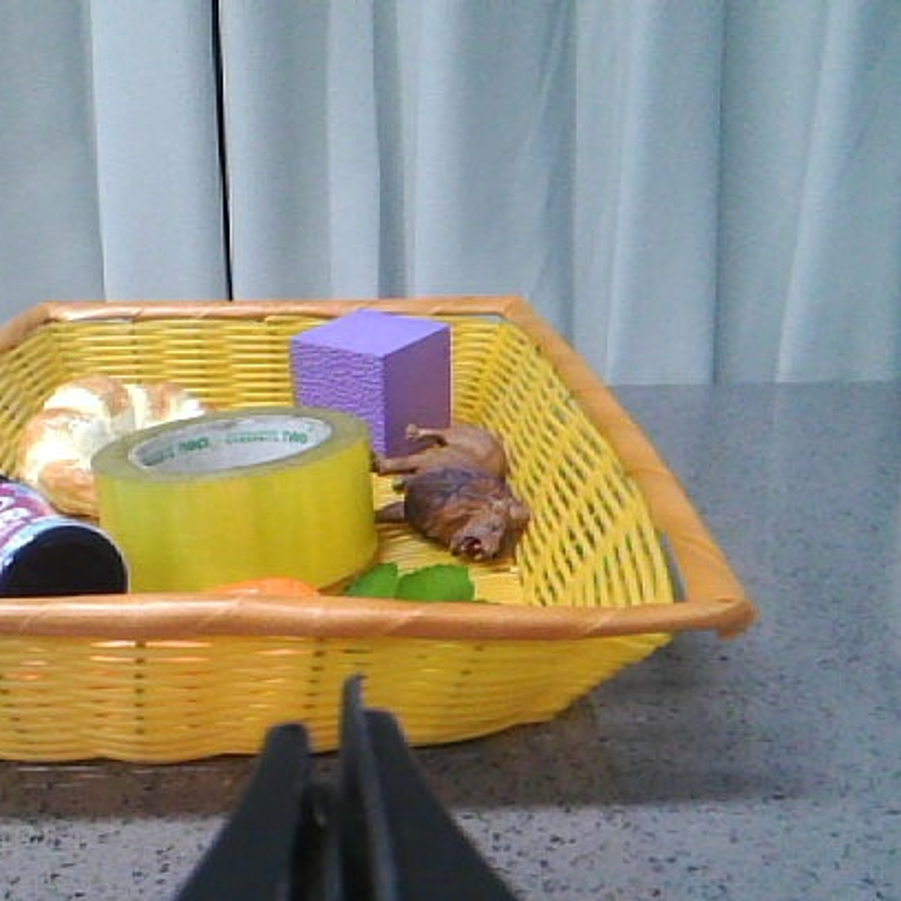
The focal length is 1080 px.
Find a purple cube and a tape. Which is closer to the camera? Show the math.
Purple cube: pixel (372, 376), depth ~ 52.1 cm
Tape: pixel (235, 497), depth ~ 38.2 cm
Compare the depths: 38.2 < 52.1
Closer to the camera: tape
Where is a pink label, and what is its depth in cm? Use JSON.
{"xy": [12, 539], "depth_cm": 34.9}
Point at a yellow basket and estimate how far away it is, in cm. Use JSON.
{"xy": [166, 665], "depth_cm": 27.6}
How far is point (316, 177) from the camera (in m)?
0.733
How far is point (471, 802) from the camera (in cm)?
29.7
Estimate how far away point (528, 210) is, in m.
0.740
